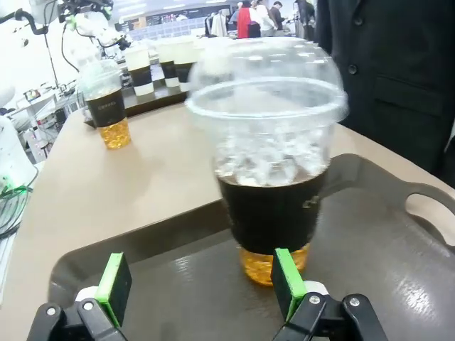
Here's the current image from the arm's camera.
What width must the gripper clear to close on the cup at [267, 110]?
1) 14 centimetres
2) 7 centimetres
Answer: 2) 7 centimetres
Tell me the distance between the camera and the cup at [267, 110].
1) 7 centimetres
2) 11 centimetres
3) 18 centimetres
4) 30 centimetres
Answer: 2) 11 centimetres
